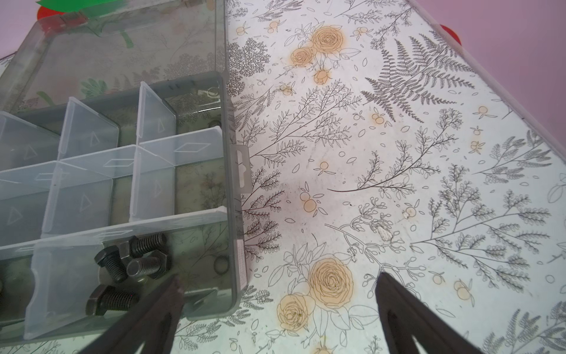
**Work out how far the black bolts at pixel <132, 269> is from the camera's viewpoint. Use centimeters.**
16.1 cm

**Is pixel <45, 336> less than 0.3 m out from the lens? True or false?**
true

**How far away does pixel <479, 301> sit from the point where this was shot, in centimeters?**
16.3 cm

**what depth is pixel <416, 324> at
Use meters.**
0.068 m

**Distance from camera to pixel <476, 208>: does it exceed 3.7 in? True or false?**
true

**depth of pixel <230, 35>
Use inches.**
10.9 in

